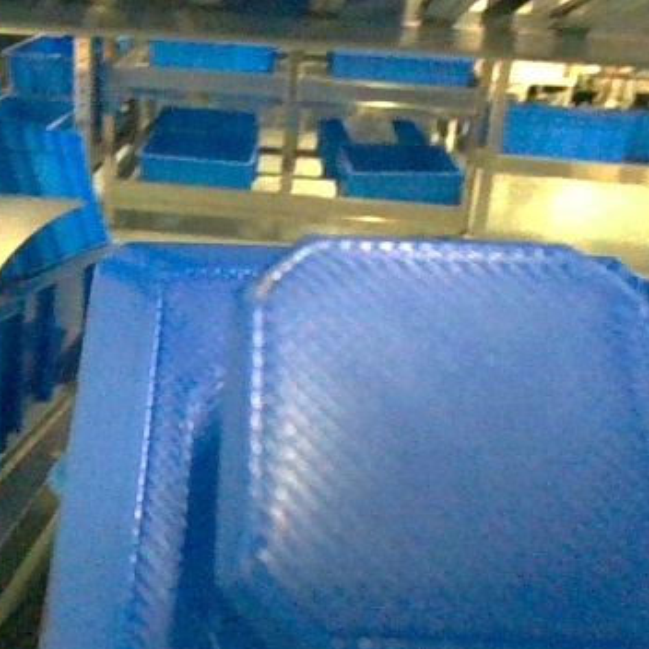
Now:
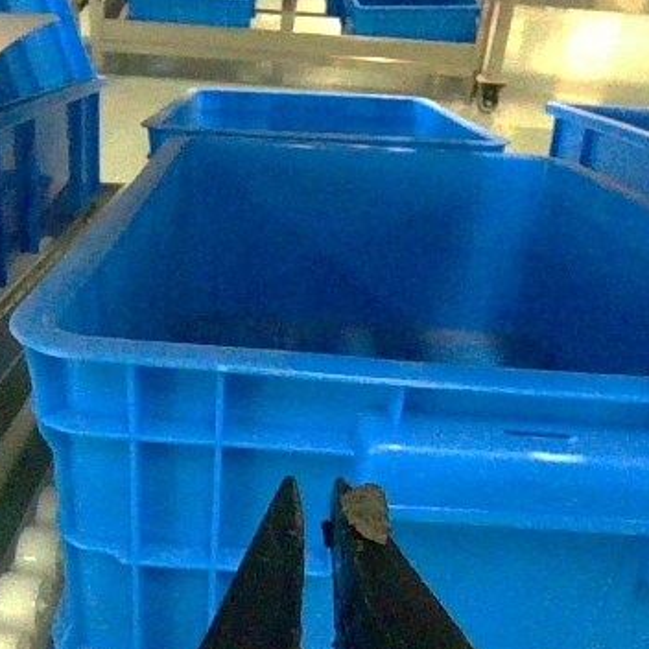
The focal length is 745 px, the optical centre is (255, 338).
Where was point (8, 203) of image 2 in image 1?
[27, 357]
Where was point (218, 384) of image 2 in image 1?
hidden
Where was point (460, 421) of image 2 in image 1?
hidden
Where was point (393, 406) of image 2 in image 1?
hidden
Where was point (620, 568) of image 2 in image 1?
out of view
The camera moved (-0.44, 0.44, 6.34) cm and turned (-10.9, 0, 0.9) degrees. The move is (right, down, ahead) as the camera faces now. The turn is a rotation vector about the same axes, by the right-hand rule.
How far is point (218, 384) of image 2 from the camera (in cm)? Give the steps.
Match in image 1: hidden, so can't triangulate
Estimated depth ≈ 21.1 cm
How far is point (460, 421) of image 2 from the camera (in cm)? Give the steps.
Match in image 1: hidden, so can't triangulate
Estimated depth ≈ 21.5 cm
